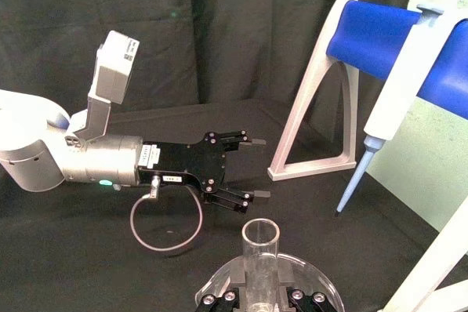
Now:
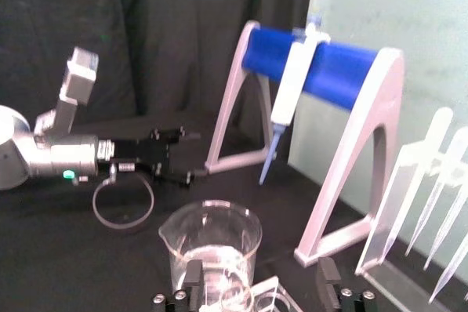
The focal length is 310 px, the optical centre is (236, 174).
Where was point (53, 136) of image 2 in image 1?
[87, 139]
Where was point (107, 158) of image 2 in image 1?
[150, 167]
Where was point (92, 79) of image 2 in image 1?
[126, 72]
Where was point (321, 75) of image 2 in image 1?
[451, 74]
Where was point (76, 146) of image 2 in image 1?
[115, 150]
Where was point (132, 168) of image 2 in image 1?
[178, 180]
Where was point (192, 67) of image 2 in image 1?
[263, 50]
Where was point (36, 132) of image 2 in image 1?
[67, 134]
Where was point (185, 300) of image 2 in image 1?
on the gripper
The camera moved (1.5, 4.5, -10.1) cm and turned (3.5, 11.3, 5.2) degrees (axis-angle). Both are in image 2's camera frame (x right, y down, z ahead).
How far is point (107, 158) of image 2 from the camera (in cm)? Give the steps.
In image 1: (150, 167)
Lens distortion: small
Without the rotation = (150, 167) rotated by (-3.5, -11.3, -5.2) degrees = (80, 198)
Shift in y = 198 - 158 = 40 px
Pixels from centre = 198 - 174 = 24 px
Depth = (focal length * move down - pixels from centre * move ahead) / shift = (310 * 4.5 - 24 * (-10.1)) / 40 = (1395 - (-242.4)) / 40 = 1637.4 / 40 = 40.9 cm
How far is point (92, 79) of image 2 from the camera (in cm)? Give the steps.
In image 1: (126, 72)
Lens distortion: small
Without the rotation = (126, 72) rotated by (-3.5, -11.3, -5.2) degrees = (45, 98)
Shift in x = 45 - 92 = -47 px
Pixels from centre = 45 - 236 = -191 px
Depth = (focal length * move right - pixels from centre * move ahead) / shift = (310 * 1.5 - (-191) * (-10.1)) / (-47) = (465 - 1929.1) / (-47) = -1464.1 / (-47) = 31.2 cm
